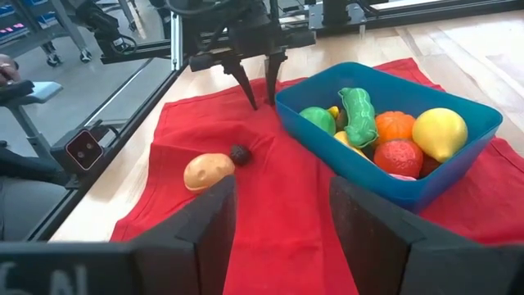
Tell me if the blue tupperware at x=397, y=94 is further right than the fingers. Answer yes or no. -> yes
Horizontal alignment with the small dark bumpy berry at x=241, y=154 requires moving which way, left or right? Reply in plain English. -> With the gripper as reference, the small dark bumpy berry at x=241, y=154 sits to the left.
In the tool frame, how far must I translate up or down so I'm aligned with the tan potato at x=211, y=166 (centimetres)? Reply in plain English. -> The up/down move of the end effector in its own frame that lines it up with the tan potato at x=211, y=166 is 6.8 cm down.
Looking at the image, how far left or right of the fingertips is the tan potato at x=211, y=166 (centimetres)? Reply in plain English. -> The TCP must translate sideways to align with the tan potato at x=211, y=166, by 6.5 cm left.
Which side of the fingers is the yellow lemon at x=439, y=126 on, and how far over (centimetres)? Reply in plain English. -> In the left-right direction, the yellow lemon at x=439, y=126 is displaced from the claw by 14.7 cm right.
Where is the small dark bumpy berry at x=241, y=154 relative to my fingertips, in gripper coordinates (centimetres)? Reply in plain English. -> The TCP reaches the small dark bumpy berry at x=241, y=154 after a tool-frame translation of 3.5 cm left, 6.5 cm down and 20.0 cm forward.
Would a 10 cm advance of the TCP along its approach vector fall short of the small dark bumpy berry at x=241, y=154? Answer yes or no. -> yes
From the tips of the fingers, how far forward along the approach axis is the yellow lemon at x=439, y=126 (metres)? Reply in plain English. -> Only counting the approach direction, the yellow lemon at x=439, y=126 is forward of the fingertip plane by 0.128 m.
